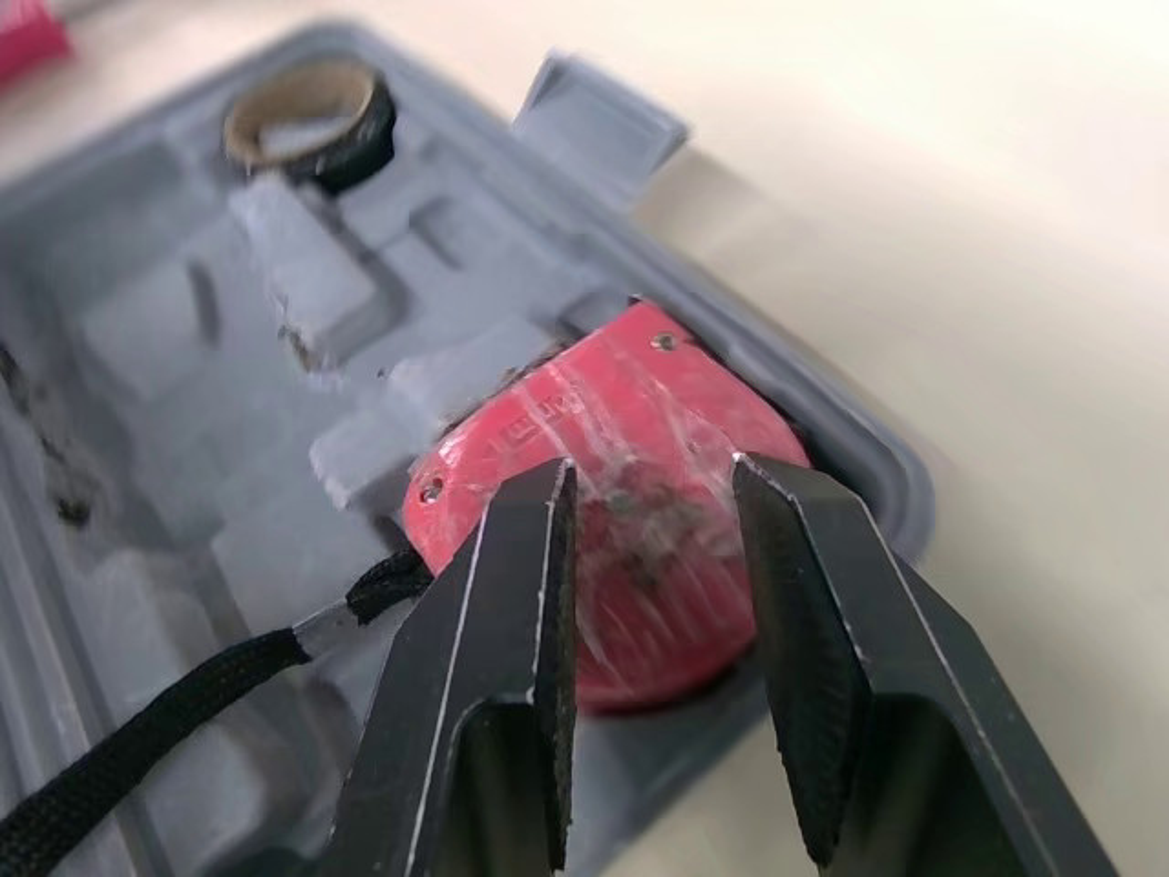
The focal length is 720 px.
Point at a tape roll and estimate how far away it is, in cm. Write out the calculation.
Pixel: (315, 123)
Edge pixels: (241, 166), (388, 93)
Size in the image = √((388 - 241)² + (166 - 93)²) = 164 px
Actual size ≈ 4.0 cm
Depth = focal length × actual size / size in the image = 720 × 4.0 / 164 = 17.6 cm
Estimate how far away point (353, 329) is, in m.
0.143
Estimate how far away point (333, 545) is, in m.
0.122
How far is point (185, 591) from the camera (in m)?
0.118
